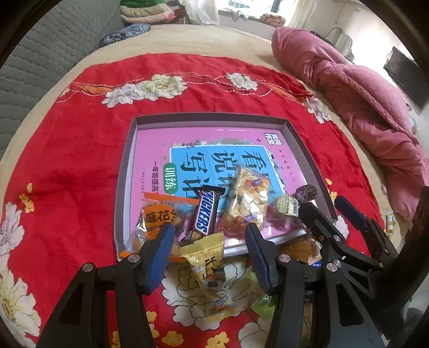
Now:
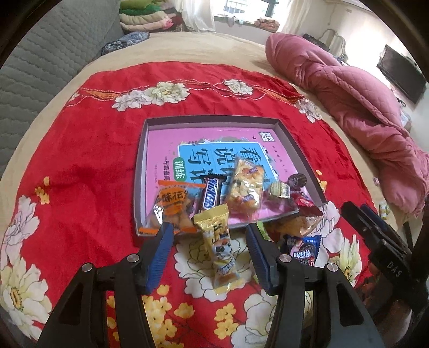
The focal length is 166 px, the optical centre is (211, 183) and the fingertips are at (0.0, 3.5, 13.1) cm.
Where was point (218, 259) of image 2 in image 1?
[211, 293]
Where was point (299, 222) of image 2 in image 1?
[307, 246]
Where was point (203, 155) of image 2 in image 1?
[199, 161]
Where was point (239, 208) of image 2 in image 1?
[238, 228]
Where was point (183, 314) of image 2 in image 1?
[172, 342]
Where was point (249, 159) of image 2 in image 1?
[252, 165]
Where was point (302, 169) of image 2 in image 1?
[312, 179]
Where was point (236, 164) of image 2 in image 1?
[237, 174]
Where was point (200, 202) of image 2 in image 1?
[192, 221]
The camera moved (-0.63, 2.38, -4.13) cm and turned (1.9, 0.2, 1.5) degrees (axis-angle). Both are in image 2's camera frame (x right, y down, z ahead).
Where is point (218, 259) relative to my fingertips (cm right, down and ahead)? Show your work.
Match in image 1: (211, 293)
Lens distortion: too large to triangulate
Depth by eye ≈ 16.7 cm
Right of the camera ≈ 0.8 cm
Down from the camera ≈ 8.3 cm
Offset = (right, down, depth) − fingertips = (0.8, 8.3, 16.7) − (0.0, 3.5, 13.1) = (0.8, 4.8, 3.6) cm
Is that point where the fingertips would close? no
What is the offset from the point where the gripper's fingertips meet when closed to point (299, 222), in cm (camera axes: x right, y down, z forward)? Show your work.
Match in image 1: (307, 246)
Lens distortion: too large to triangulate
Depth by eye ≈ 19.5 cm
Right of the camera ≈ 11.9 cm
Down from the camera ≈ 5.2 cm
Offset = (right, down, depth) − fingertips = (11.9, 5.2, 19.5) − (0.0, 3.5, 13.1) = (11.9, 1.7, 6.4) cm
Is that point where the fingertips would close? no
